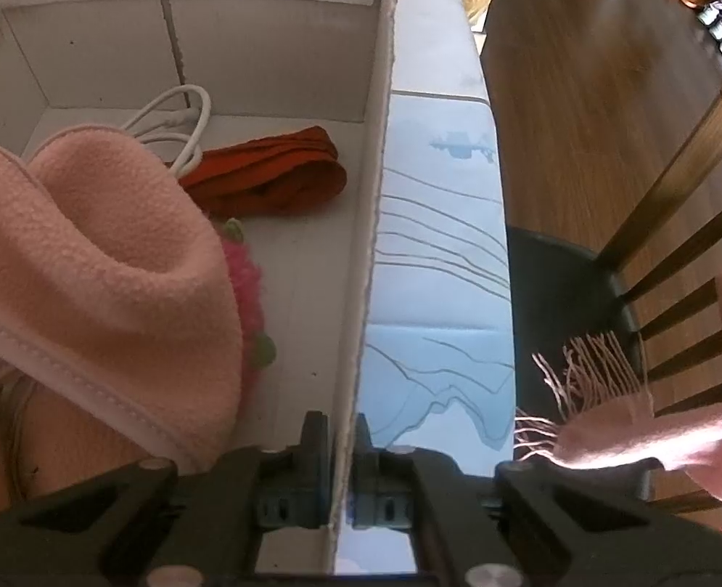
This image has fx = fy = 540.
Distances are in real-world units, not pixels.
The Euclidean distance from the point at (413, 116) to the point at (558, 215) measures 96.5 centimetres.
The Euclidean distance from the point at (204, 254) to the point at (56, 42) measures 19.7 centimetres.
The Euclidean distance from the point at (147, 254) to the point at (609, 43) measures 180.1 centimetres.
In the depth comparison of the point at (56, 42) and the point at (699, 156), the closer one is the point at (56, 42).
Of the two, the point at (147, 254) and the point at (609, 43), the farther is the point at (609, 43).
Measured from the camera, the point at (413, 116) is 29.5 centimetres away.
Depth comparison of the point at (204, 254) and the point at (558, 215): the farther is the point at (558, 215).
